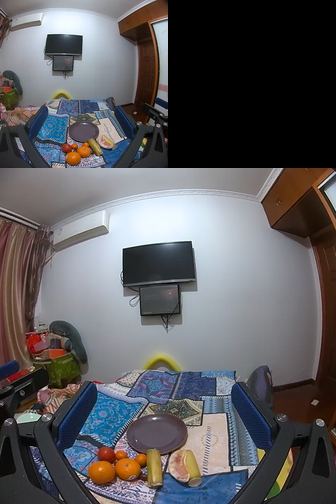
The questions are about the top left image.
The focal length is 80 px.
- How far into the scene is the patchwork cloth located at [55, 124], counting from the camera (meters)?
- Looks like 0.472 meters.
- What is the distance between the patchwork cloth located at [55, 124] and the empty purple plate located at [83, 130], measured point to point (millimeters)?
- Looks like 198 millimeters.
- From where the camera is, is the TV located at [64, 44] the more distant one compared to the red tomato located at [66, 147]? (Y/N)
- Y
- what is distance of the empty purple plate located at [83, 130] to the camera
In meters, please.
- Depth: 0.454 meters.
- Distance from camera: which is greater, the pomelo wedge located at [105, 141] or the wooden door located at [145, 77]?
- I think the wooden door.
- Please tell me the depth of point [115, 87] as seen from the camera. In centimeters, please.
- Estimated at 185.4 centimeters.
